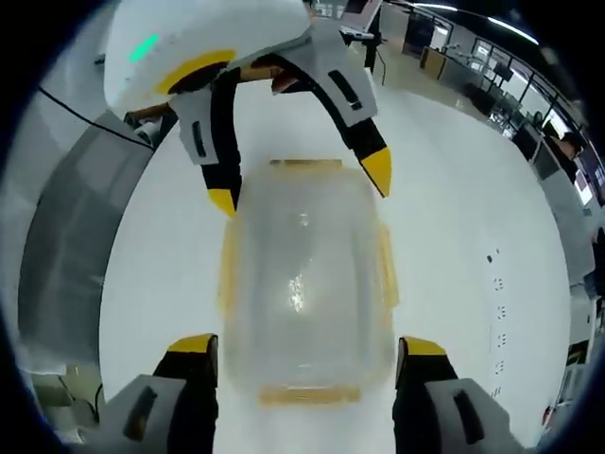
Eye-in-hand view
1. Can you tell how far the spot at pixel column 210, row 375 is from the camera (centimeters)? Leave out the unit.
6.6
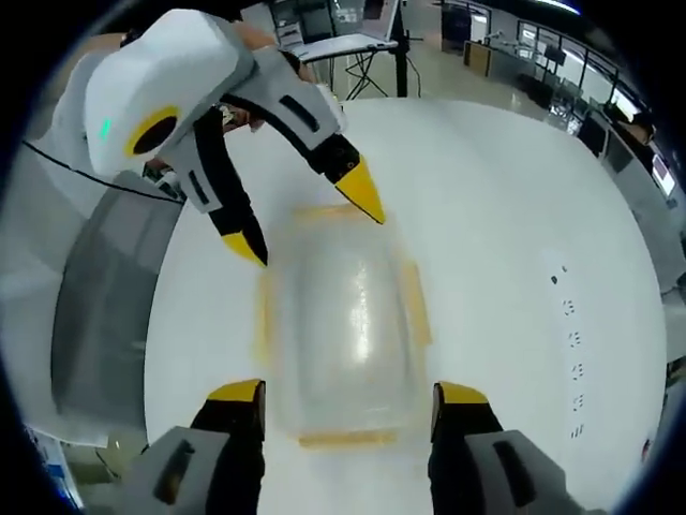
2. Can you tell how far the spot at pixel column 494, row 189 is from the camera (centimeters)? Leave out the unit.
26.6
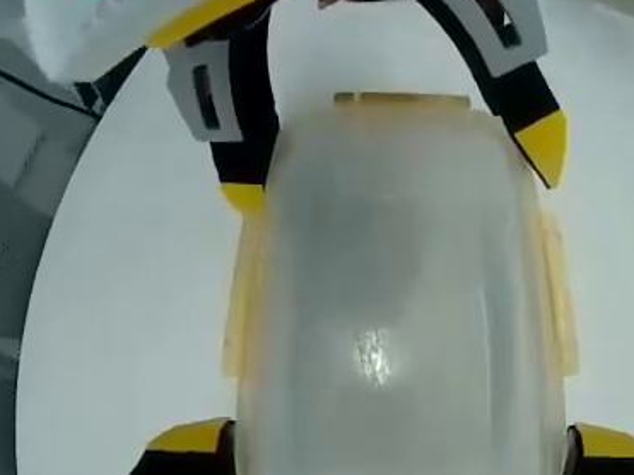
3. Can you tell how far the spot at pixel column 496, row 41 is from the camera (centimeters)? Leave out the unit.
8.5
